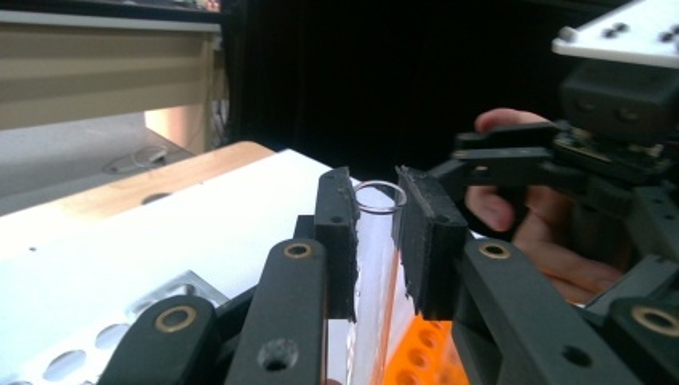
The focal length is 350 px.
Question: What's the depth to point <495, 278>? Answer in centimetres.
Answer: About 6.4 centimetres

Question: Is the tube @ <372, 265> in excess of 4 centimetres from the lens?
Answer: Yes

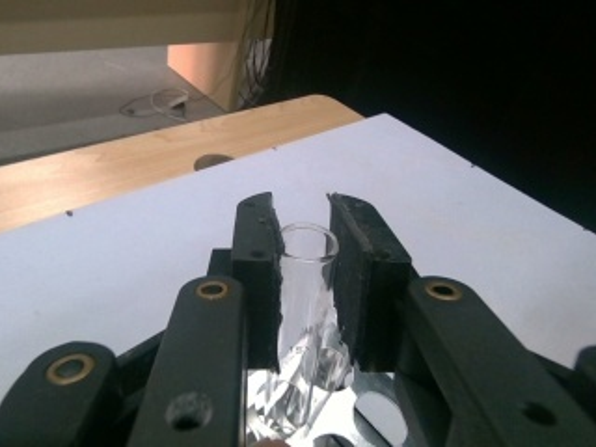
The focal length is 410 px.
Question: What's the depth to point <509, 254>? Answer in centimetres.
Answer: About 36.2 centimetres

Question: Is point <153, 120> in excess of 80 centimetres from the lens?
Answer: Yes

